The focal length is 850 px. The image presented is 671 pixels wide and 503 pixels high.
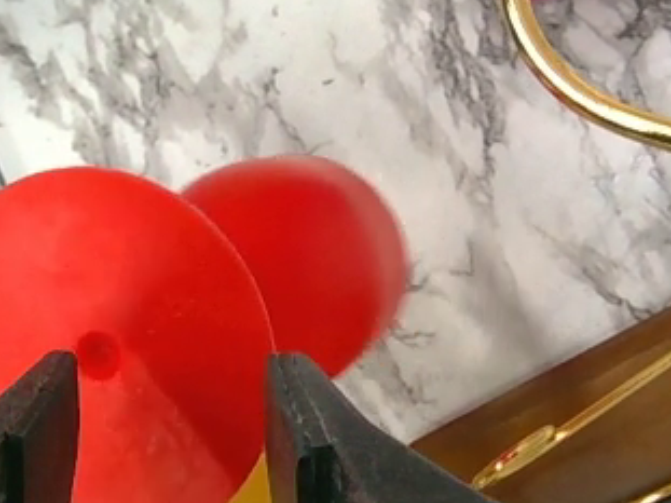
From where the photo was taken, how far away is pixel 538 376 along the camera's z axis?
0.393 metres

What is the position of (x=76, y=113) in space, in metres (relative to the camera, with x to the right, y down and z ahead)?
(-0.173, -0.093, 0.551)

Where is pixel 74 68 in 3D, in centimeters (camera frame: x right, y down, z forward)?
(-17.5, -12.3, 55.3)

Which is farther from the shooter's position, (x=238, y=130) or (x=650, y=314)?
(x=238, y=130)

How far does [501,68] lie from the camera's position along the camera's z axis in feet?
1.347

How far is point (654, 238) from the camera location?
376 millimetres

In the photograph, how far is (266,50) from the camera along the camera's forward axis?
0.477m

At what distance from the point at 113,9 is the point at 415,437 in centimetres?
32.7

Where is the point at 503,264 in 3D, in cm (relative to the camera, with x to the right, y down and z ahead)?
(7.6, 0.6, 40.8)

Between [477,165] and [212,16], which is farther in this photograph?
[212,16]

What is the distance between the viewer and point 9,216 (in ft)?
0.517

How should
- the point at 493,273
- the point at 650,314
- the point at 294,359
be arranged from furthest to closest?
1. the point at 493,273
2. the point at 650,314
3. the point at 294,359

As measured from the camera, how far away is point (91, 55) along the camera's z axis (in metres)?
0.545

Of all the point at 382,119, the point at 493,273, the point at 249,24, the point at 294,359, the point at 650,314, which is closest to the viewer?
the point at 294,359

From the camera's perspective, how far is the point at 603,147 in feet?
1.271

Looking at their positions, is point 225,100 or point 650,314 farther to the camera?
point 225,100

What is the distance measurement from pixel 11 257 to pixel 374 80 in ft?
1.012

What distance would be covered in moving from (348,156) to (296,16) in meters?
0.085

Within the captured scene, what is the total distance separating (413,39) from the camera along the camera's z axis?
433 mm

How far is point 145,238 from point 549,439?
0.268 meters

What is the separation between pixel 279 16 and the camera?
472 millimetres

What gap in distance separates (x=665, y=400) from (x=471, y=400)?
0.286 feet
